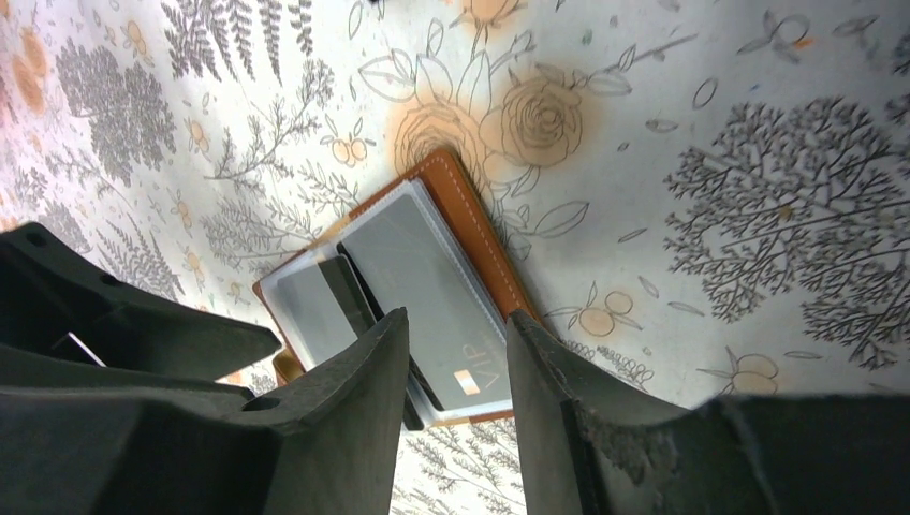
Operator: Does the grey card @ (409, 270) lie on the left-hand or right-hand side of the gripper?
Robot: Confirmed: left.
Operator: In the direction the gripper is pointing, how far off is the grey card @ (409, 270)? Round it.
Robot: About 3 centimeters.
